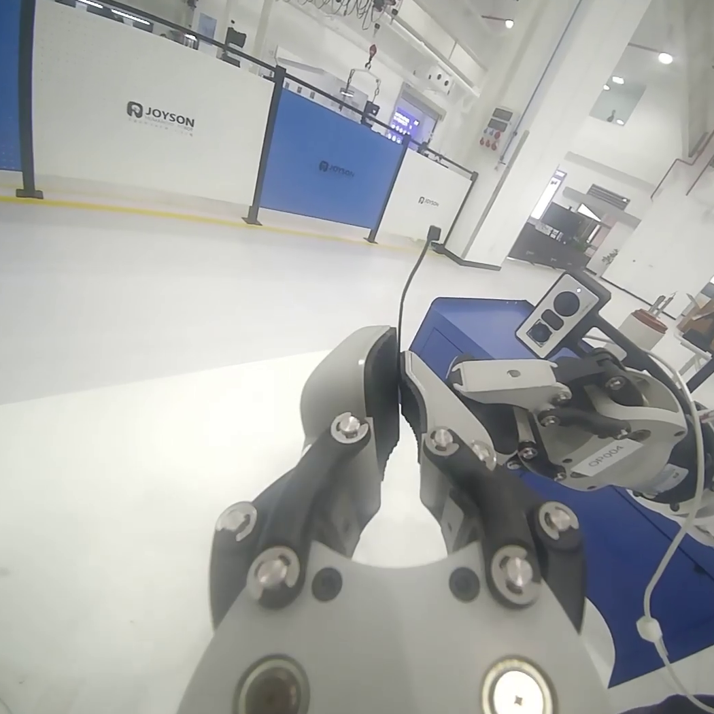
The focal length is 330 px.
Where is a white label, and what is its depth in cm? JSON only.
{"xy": [619, 449], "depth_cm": 16.3}
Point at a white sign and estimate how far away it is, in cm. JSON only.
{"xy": [135, 108], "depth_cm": 192.8}
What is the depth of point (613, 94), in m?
5.086
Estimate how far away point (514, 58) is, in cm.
355.1
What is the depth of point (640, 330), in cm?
63.8
